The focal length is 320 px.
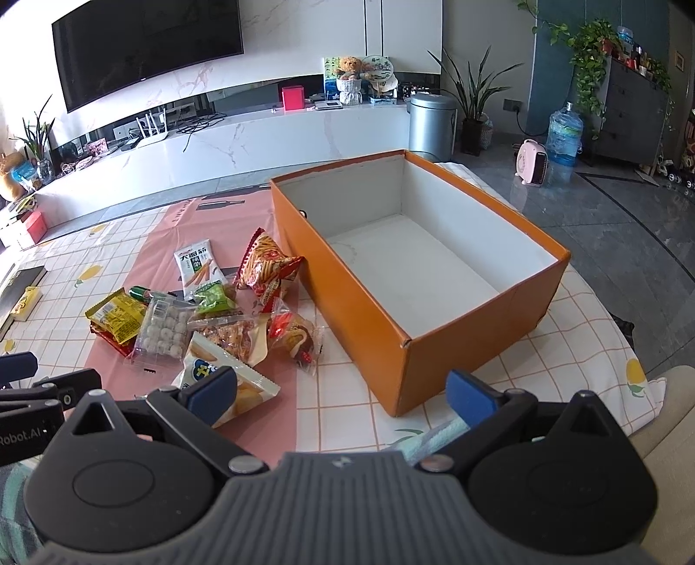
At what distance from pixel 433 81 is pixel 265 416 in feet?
6.997

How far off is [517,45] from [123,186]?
2.725m

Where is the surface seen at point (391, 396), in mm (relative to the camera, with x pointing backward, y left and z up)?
(-260, -40, -85)

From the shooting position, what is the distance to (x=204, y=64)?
1.398 m

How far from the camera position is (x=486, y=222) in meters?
0.365

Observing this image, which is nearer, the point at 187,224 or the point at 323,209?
the point at 323,209

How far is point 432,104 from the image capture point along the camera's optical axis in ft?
4.631

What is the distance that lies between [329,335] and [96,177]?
197.9 centimetres

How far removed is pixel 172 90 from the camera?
1459mm

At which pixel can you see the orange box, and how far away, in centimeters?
(361, 300), 24.7 centimeters

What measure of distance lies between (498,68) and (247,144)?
68.18 inches

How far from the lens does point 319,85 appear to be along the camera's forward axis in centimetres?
167.6

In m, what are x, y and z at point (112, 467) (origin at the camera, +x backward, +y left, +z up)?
(-0.045, 0.045, -0.034)

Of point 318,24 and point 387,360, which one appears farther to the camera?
point 318,24

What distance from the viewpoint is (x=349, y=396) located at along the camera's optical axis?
30.2 cm

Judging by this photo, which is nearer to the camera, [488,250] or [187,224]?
[488,250]

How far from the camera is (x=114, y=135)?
5.054 feet

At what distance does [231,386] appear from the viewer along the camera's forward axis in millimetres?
114
